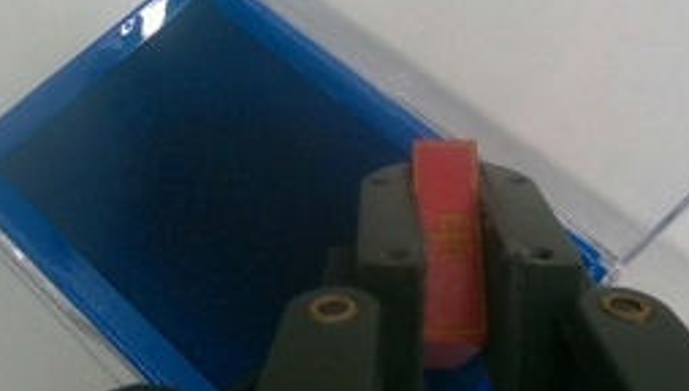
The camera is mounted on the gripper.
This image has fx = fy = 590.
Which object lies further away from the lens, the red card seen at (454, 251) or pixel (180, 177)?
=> Between pixel (180, 177) and the red card seen at (454, 251), the one that lies farther from the camera is pixel (180, 177).
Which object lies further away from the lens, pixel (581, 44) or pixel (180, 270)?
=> Between pixel (180, 270) and pixel (581, 44), the one that lies farther from the camera is pixel (581, 44).
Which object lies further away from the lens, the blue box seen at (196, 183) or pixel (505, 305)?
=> Between pixel (505, 305) and the blue box seen at (196, 183), the one that lies farther from the camera is the blue box seen at (196, 183).
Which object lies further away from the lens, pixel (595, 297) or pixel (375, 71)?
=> Between pixel (375, 71) and pixel (595, 297), the one that lies farther from the camera is pixel (375, 71).
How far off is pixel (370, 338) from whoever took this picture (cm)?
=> The camera sees pixel (370, 338) at a depth of 6.6 centimeters.
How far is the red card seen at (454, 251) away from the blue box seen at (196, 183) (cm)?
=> From the red card seen at (454, 251) to the blue box seen at (196, 183) it is 7.1 centimeters.
